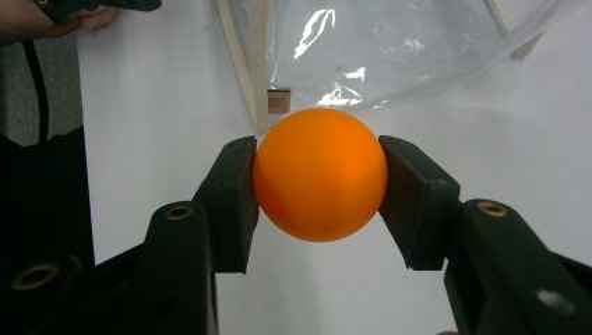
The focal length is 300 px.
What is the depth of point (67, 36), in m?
1.057
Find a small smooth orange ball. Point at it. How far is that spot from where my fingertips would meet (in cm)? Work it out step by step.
Where the fingertips would meet: pixel (319, 185), depth ~ 11.2 cm
Small smooth orange ball: pixel (319, 168), depth ~ 8.7 cm
Forward = object depth - fingertip depth = 8.7 - 11.2 = -2.5 cm
Right of the fingertips ~ -0.2 cm
Down from the fingertips ~ -0.6 cm
Total distance = sqrt(forward**2 + right**2 + down**2) = sqrt((-2.5)**2 + (-0.2)**2 + (-0.6)**2) = 2.6 cm
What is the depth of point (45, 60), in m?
1.045
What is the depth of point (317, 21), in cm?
29.2
